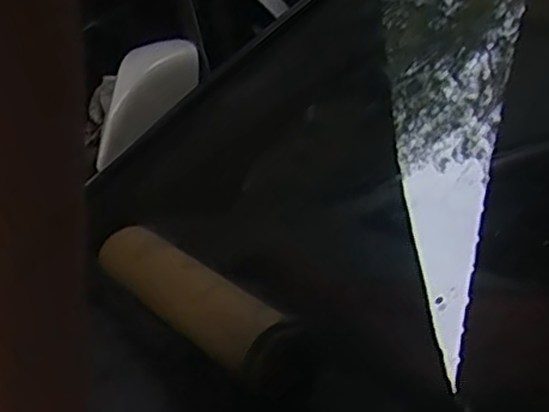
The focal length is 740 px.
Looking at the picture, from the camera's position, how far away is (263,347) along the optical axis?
31.4 centimetres

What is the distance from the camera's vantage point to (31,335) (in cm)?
25.0

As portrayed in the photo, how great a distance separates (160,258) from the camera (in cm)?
38.8

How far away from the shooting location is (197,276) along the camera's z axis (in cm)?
36.7

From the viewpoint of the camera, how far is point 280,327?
1.032 feet

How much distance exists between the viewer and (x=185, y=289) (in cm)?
36.6

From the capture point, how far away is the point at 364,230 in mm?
658

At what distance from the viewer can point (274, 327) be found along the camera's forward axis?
316mm

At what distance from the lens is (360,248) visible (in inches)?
25.86
